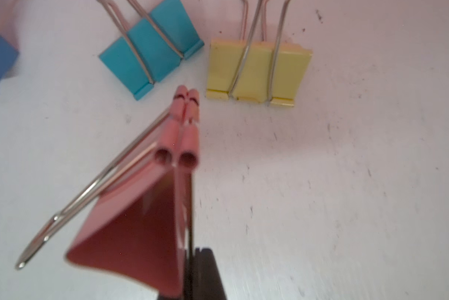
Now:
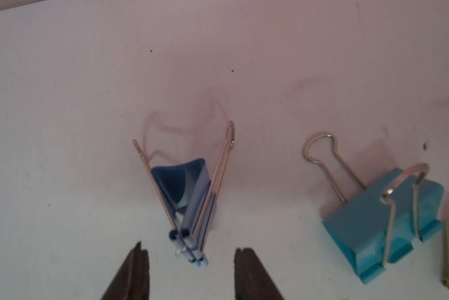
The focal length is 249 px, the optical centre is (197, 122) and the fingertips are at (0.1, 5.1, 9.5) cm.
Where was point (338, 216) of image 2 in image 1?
[113, 46]
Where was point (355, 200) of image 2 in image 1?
[133, 30]
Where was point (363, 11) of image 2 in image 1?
out of view
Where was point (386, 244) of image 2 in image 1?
[148, 62]
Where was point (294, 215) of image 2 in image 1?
[86, 56]
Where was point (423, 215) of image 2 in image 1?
[184, 34]
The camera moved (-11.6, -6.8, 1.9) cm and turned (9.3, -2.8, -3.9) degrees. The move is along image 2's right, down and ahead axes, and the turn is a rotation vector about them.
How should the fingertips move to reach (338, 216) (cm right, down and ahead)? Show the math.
Match in image 1: (113, 46)
Lens distortion: small
With the camera's turn undone = (113, 46) rotated by (-9.3, 2.8, 3.9) degrees = (133, 84)
Parallax in x = 133 − 338 = -205 px
Pixels from centre = 133 − 197 = -64 px
Depth = (focal length × move right − pixels from centre × move ahead) / parallax = (249 × (-11.6) − (-64) × 1.9) / (-205) = (-2888.4 − (-121.6)) / (-205) = -2766.8 / (-205) = 13.5 cm
Right of the camera ≈ 7.7 cm
Down from the camera ≈ 4.8 cm
From the fingertips = (right, down, depth) − fingertips = (7.7, 4.8, 13.5) − (0.1, 5.1, 9.5) = (7.6, -0.3, 4.0) cm
Is that point where the fingertips would close? no
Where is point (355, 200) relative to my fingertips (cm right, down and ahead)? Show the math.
Match in image 1: (133, 30)
Lens distortion: small
With the camera's turn undone = (133, 30) rotated by (-9.3, 2.8, 3.9) degrees = (153, 71)
Parallax in x = 153 − 355 = -202 px
Pixels from centre = 153 − 197 = -44 px
Depth = (focal length × move right − pixels from centre × move ahead) / parallax = (249 × (-11.6) − (-44) × 1.9) / (-202) = (-2888.4 − (-83.6)) / (-202) = -2804.8 / (-202) = 13.9 cm
Right of the camera ≈ 8.9 cm
Down from the camera ≈ 4.1 cm
From the fingertips = (right, down, depth) − fingertips = (8.9, 4.1, 13.9) − (0.1, 5.1, 9.5) = (8.8, -1.0, 4.4) cm
Is that point where the fingertips would close? no
